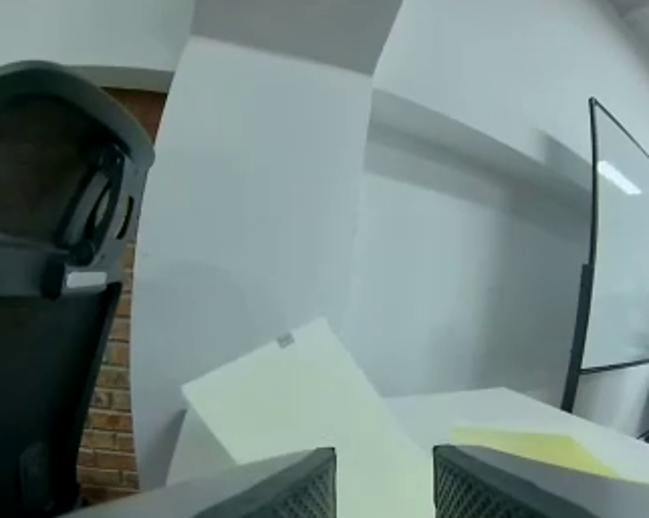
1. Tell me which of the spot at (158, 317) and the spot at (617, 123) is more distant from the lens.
the spot at (617, 123)
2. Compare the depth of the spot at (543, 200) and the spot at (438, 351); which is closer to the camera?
the spot at (438, 351)
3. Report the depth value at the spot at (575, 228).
1.039 m
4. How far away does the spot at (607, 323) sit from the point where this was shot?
0.673 m
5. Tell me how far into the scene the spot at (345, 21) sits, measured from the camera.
0.549 m
